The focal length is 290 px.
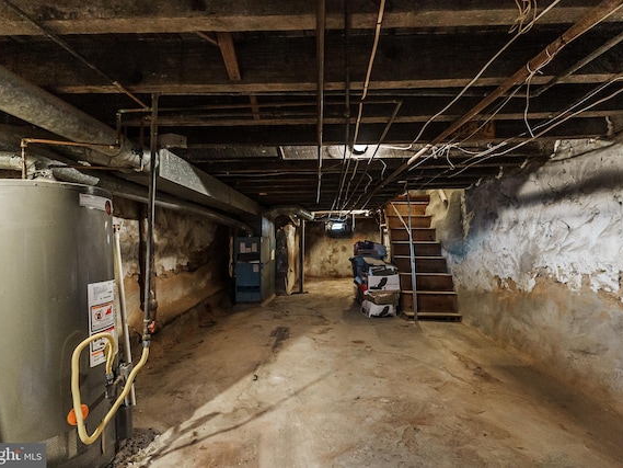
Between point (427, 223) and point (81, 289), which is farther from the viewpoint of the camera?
point (427, 223)

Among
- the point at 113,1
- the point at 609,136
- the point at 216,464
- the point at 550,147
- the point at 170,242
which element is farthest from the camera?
the point at 170,242

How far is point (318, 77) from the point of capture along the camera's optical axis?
1214 millimetres

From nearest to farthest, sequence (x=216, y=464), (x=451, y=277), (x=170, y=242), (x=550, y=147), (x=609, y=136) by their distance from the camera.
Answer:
1. (x=216, y=464)
2. (x=609, y=136)
3. (x=550, y=147)
4. (x=170, y=242)
5. (x=451, y=277)

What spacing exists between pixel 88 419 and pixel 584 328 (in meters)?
3.05

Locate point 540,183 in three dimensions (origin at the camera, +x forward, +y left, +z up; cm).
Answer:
(250, -204, 45)

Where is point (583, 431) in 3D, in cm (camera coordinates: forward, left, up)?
(164, -159, -115)

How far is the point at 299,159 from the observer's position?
255cm

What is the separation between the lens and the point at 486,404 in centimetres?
191

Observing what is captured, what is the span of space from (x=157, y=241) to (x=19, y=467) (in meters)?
2.35

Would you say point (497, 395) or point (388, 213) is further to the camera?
point (388, 213)

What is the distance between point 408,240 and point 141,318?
3.94 meters

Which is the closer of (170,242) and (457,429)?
(457,429)

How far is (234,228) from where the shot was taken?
5.56 m

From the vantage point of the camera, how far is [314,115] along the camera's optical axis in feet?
5.32

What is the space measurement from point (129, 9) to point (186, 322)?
3.30m

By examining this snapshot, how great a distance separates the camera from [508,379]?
7.45ft

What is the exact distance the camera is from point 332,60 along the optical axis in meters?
1.28

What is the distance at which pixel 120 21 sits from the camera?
39.3 inches

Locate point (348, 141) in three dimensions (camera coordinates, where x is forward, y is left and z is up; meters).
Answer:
(1.91, -0.25, 0.61)

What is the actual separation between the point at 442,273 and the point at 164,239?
3922 millimetres

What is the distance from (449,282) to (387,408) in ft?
9.55

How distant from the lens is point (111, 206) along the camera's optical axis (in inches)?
57.4
